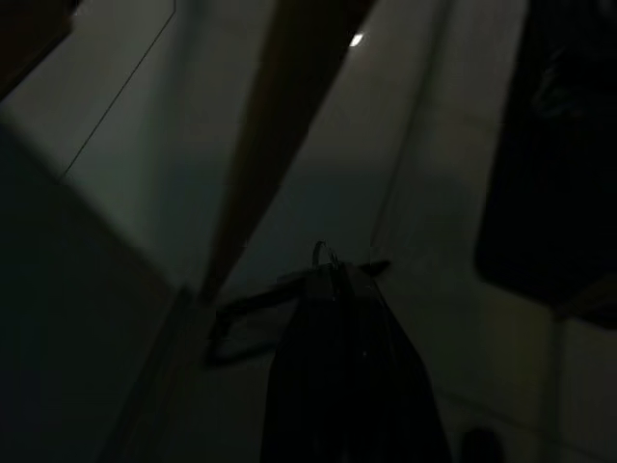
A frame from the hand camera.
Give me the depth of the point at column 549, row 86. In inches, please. 34.7 inches.
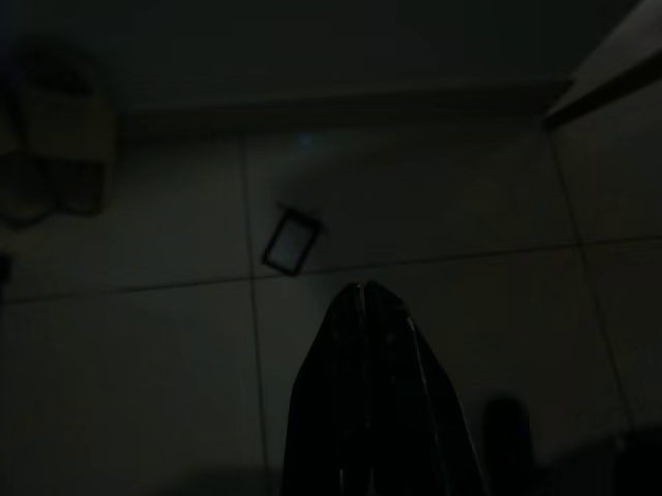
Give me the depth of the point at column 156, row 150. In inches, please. 29.6 inches.
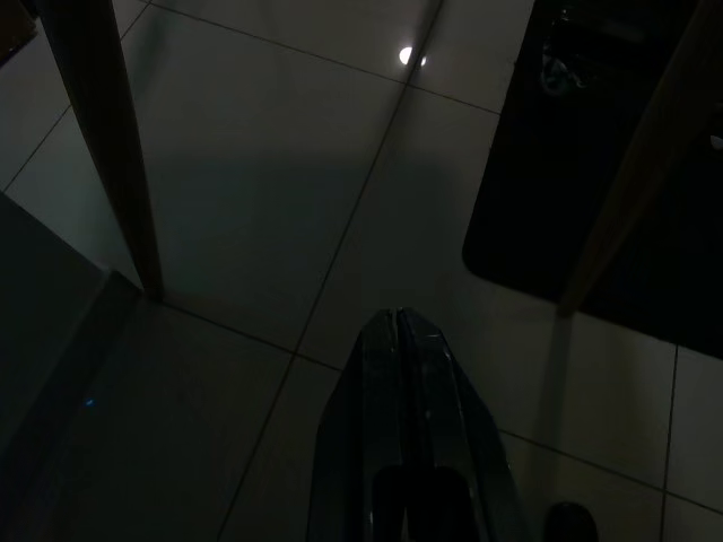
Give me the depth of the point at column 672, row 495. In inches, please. 26.5 inches.
